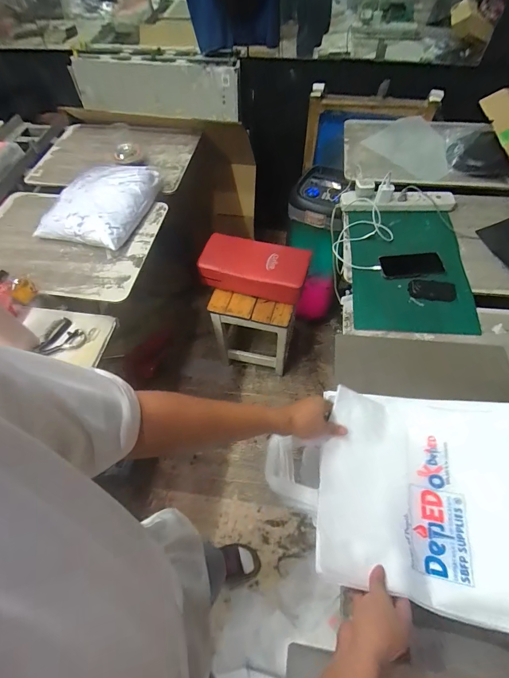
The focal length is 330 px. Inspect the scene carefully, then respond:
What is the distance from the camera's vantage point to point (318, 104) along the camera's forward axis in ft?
3.980

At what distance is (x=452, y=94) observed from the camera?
3.880ft

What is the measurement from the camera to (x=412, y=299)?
2.691 feet

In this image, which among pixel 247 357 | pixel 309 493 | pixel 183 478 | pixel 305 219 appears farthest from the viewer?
pixel 247 357

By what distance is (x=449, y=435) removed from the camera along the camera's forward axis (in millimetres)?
597

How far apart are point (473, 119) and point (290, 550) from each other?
1.747 m

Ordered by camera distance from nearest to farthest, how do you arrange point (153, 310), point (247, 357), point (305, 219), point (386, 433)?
point (386, 433)
point (305, 219)
point (247, 357)
point (153, 310)

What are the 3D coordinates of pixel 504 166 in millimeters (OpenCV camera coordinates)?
(796, -551, 1037)

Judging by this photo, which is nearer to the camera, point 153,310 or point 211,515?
point 211,515

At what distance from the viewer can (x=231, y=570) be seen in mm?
1134

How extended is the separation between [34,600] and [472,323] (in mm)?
906

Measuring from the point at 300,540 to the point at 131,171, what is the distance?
139.8 cm

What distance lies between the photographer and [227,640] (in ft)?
3.569

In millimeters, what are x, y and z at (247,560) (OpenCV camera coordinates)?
(-23, 789, 1155)

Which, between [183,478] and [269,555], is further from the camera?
[183,478]

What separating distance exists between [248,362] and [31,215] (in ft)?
3.220

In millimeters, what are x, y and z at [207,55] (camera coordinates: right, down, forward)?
(-187, -1136, 1303)

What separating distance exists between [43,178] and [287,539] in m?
1.560

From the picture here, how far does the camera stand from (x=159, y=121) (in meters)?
1.225

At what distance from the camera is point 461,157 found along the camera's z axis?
3.546 feet

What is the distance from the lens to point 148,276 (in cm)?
173.8

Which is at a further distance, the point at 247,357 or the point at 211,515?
the point at 247,357

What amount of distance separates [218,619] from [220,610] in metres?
0.026
